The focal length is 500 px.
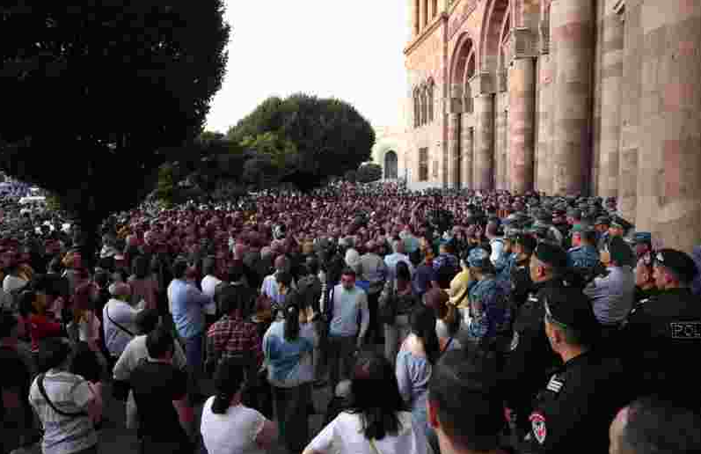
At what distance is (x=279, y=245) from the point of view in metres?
9.71

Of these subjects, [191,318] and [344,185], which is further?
[344,185]

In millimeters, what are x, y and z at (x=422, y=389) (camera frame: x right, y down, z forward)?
(523, 1170, 3635)

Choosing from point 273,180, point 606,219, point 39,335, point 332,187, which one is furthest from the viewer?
point 332,187

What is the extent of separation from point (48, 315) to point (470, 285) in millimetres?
4466

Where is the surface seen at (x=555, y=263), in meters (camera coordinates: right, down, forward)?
(1.60, 0.28, 3.87)

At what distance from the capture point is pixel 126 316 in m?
5.70

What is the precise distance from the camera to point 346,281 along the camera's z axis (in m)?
6.15

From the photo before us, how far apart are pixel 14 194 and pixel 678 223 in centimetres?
4915

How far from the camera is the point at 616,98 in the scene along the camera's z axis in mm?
10710

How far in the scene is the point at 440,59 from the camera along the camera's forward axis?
37.6m

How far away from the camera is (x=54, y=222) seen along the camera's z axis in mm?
18494

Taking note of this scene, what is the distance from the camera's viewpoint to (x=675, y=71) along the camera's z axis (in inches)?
228

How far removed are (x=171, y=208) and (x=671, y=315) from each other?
25437mm

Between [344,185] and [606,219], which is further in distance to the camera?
[344,185]

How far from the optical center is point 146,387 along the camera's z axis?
11.8 ft

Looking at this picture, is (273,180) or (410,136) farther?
(410,136)

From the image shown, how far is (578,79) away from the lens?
12908mm

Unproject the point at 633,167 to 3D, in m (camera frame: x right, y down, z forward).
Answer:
(4.76, -1.00, 8.28)

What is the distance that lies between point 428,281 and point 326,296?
163 centimetres

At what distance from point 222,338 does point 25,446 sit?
1.68 meters

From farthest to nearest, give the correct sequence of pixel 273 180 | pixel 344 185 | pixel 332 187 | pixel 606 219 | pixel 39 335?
pixel 344 185, pixel 332 187, pixel 273 180, pixel 606 219, pixel 39 335

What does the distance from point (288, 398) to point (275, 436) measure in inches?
75.3
